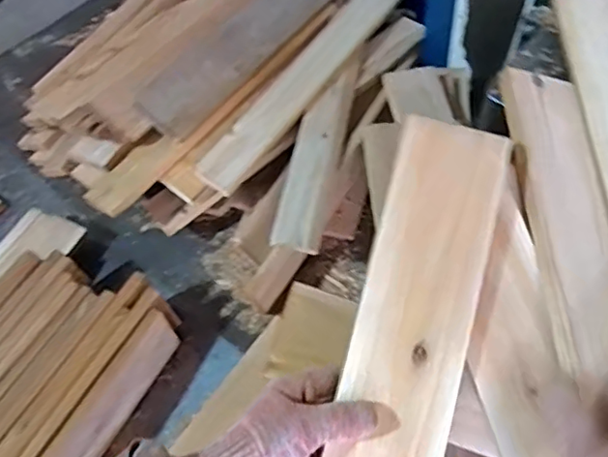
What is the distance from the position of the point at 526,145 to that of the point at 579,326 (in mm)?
162

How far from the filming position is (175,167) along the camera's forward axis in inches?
30.15

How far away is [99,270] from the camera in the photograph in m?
0.83

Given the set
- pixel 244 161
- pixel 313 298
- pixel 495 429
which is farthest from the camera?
pixel 244 161

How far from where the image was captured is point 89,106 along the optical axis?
2.490 ft

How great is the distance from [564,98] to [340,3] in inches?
19.08

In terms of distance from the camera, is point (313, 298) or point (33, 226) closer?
point (313, 298)

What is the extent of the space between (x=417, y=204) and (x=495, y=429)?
188mm

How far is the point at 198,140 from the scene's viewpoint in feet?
2.57

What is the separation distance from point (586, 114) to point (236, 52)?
1.586 ft

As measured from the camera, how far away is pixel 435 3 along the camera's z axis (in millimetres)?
785

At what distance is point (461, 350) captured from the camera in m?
0.44

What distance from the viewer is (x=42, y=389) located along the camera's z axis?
0.65m

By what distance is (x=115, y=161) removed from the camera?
78.9 cm

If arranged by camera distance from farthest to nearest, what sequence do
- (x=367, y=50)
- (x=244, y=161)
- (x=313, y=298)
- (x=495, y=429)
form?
(x=367, y=50) > (x=244, y=161) > (x=313, y=298) > (x=495, y=429)

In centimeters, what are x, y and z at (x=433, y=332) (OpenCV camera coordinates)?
(10.2, 8.1, 44.7)

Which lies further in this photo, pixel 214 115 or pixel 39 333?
pixel 214 115

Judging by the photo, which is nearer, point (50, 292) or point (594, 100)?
point (594, 100)

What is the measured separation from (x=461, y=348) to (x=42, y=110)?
65.3cm

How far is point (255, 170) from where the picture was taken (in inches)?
31.71

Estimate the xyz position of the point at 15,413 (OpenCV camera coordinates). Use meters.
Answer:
(-0.300, 0.194, 0.639)

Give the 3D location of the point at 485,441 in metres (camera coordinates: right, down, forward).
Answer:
(0.157, 0.182, 0.489)

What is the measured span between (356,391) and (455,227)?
15.1 cm
